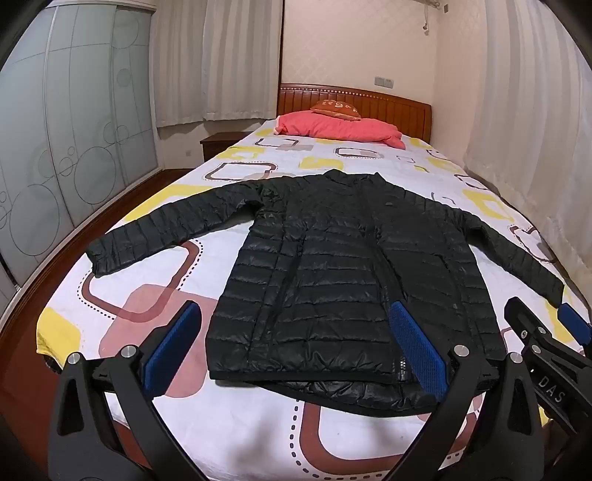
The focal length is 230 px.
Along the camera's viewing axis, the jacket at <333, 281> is 33.1 cm out.
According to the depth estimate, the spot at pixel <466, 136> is 102.7 cm from the camera.
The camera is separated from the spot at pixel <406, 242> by 43.8 cm.
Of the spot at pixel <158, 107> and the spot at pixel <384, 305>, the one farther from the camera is the spot at pixel <158, 107>.
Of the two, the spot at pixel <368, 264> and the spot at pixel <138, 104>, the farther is the spot at pixel <138, 104>.
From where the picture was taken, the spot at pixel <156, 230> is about 44.7 cm away.
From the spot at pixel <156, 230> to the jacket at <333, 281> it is 39.4 cm.
